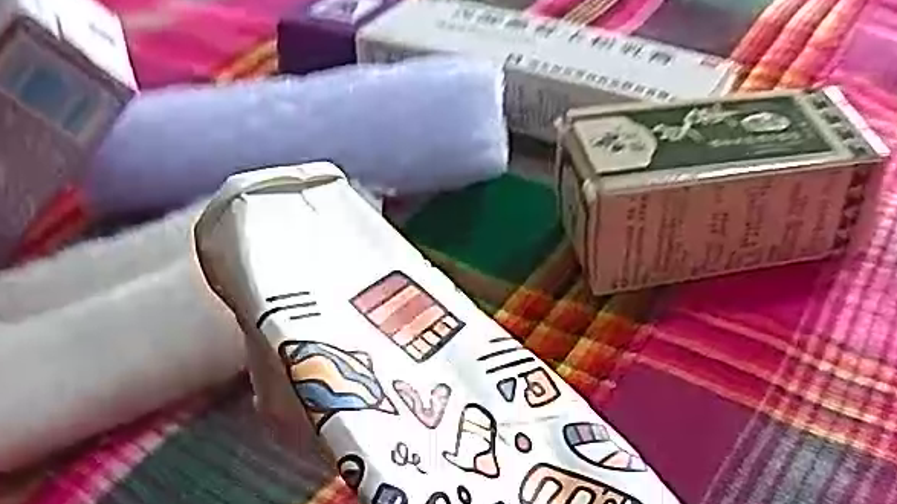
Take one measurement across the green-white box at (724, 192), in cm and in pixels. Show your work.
True span: about 4.1 cm
Endpoints: (713, 97), (735, 273)
Span in the image = sqrt((735 - 713)^2 + (273 - 97)^2) = 177 px
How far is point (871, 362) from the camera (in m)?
0.202
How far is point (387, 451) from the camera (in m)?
0.100
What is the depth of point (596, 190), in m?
0.193
